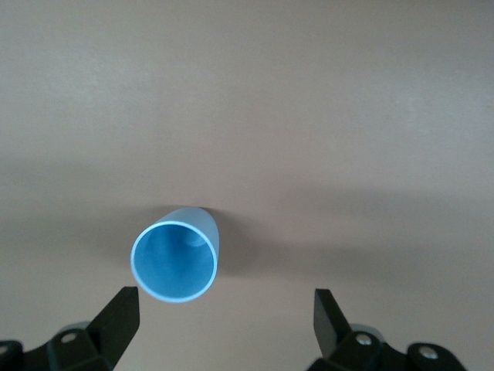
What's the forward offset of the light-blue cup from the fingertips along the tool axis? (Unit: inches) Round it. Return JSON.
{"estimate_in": 7}
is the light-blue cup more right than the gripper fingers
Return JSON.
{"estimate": false}
